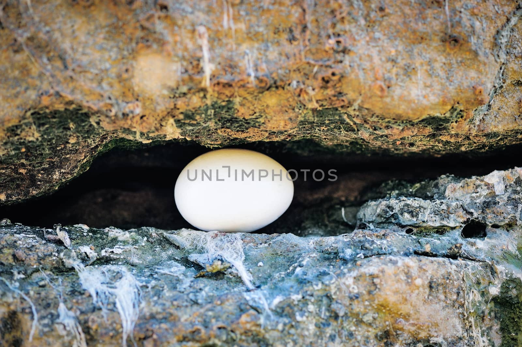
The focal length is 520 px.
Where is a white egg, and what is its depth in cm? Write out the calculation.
Location: (233, 190)
Edges: (174, 193), (293, 187)
Size in the image = √((293 - 174)² + (193 - 187)²) = 119 px
Actual size ≈ 5.7 cm
Distance = focal length × actual size / size in the image = 520 × 5.7 / 119 = 24.9 cm
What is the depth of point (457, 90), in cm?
21.4
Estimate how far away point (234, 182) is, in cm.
24.5
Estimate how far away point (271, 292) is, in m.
0.208
